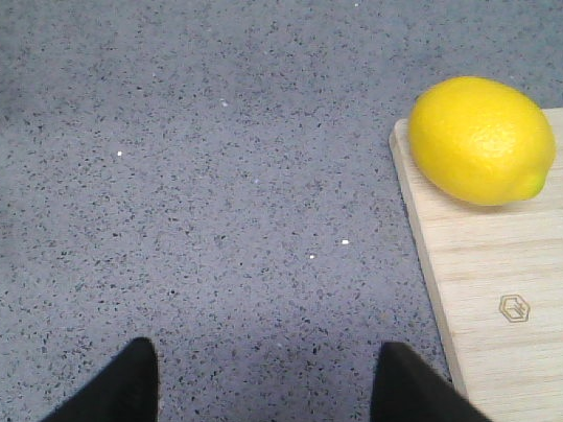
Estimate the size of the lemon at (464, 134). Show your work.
Physical size ≈ 8.1 cm
Edges: (410, 113), (548, 168)
Size in the image = √((548 - 410)² + (168 - 113)²) = 149 px
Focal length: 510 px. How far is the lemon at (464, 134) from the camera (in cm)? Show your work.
Distance from the camera = focal length · physical size / size in the image = 510 · 8.1 / 149 = 27.7 cm
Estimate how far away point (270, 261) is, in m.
0.321
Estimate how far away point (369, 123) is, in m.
0.372
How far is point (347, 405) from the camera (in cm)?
28.5
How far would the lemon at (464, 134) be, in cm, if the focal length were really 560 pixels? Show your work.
Distance from the camera = focal length · physical size / size in the image = 560 · 8.1 / 149 = 30.4 cm
